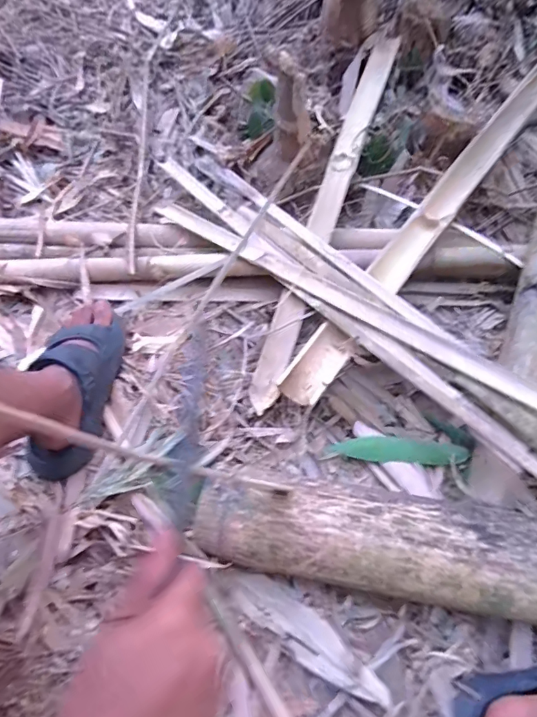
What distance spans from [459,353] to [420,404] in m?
0.16

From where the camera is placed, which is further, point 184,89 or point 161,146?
point 184,89

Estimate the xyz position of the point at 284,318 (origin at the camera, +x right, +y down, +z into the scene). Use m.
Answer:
(0.025, -0.064, 0.732)

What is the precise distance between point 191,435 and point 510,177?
2.608 feet

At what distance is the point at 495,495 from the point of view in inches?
24.42

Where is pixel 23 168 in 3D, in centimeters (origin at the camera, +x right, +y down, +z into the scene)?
(-54.9, -42.6, 102.7)

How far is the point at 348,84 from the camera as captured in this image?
3.290 ft

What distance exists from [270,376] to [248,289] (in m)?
0.20

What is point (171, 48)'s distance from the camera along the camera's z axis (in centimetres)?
130.6

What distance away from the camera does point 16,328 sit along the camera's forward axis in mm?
763

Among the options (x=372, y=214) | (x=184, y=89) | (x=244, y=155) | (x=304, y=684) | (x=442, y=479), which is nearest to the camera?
(x=304, y=684)

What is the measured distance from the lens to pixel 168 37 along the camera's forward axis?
4.280 feet

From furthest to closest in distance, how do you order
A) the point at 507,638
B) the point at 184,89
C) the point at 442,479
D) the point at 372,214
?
the point at 184,89 → the point at 372,214 → the point at 442,479 → the point at 507,638

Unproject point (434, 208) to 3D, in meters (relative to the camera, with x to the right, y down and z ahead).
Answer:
(0.289, -0.260, 0.796)

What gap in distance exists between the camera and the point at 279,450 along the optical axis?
2.263 feet

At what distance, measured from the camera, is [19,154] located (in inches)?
41.01

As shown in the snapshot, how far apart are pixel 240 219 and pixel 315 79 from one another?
17.18 inches

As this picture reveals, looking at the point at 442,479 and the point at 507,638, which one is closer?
the point at 507,638

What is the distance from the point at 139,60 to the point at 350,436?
1.16 meters

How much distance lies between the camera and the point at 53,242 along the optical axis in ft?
2.85

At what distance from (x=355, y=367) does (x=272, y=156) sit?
497mm

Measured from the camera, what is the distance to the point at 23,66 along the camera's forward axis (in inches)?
48.09
